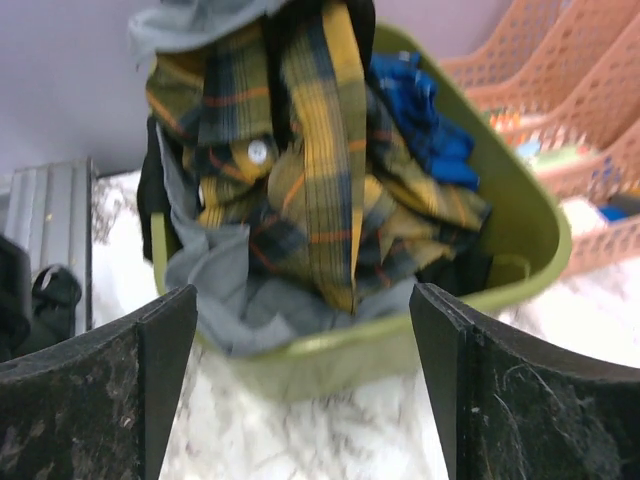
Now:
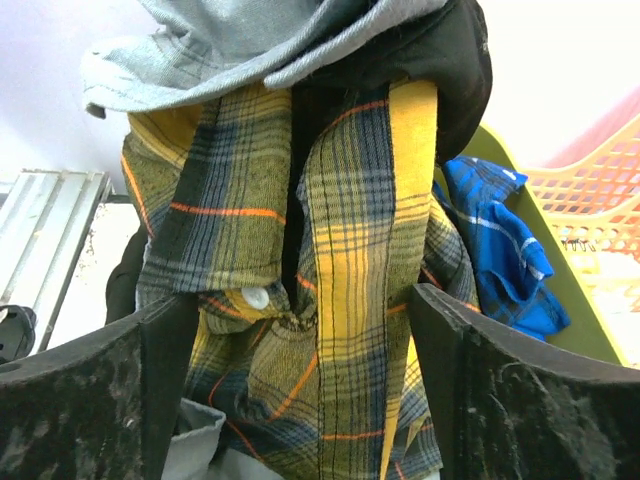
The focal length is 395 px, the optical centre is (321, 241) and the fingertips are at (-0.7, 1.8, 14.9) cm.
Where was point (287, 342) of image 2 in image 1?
[286, 161]
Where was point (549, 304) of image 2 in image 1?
[461, 134]
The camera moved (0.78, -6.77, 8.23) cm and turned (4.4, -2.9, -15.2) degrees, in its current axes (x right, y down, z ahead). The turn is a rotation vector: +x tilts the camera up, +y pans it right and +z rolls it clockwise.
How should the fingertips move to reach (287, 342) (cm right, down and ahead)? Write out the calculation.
Same point in image 1: (286, 161)
Lens distortion: small
Corrected for the turn = (286, 161) rotated by (-4.4, 2.9, 15.2) degrees = (324, 188)
Shift in y = 188 - 342 = -154 px
Pixels from centre = 188 - 241 = -53 px
Depth = (focal length × move down - pixels from centre × move ahead) / shift = (395 × (-6.77) - (-53) × 8.23) / (-154) = (-2674.15 - (-436.19)) / (-154) = -2237.96 / (-154) = 14.5 cm
Right of the camera = (x - centre x) × depth / focal length = (287 - 321) × 14.5 / 395 = -1.2 cm
Down from the camera = (y - centre y) × depth / focal length = (342 - 241) × 14.5 / 395 = 3.7 cm
From the fingertips = (right, down, depth) - fingertips = (-1.2, 3.7, 14.5) - (-0.7, 1.8, 14.9) = (-0.5, 1.9, -0.4) cm
Is that point where the fingertips would close? yes
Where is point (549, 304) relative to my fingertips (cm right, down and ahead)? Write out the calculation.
Same point in image 1: (461, 134)
Lens distortion: small
Corrected for the turn = (461, 134) rotated by (-4.4, 2.9, 15.2) degrees = (501, 207)
Shift in y = 207 - 304 = -97 px
Pixels from centre = 207 - 241 = -34 px
Depth = (focal length × move down - pixels from centre × move ahead) / shift = (395 × (-6.77) - (-34) × 8.23) / (-97) = (-2674.15 - (-279.82)) / (-97) = -2394.33 / (-97) = 24.7 cm
Right of the camera = (x - centre x) × depth / focal length = (549 - 321) × 24.7 / 395 = 14.3 cm
Down from the camera = (y - centre y) × depth / focal length = (304 - 241) × 24.7 / 395 = 3.9 cm
From the fingertips = (right, down, depth) - fingertips = (14.3, 3.9, 24.7) - (-0.7, 1.8, 14.9) = (15.0, 2.1, 9.8) cm
Is that point where the fingertips would close? no
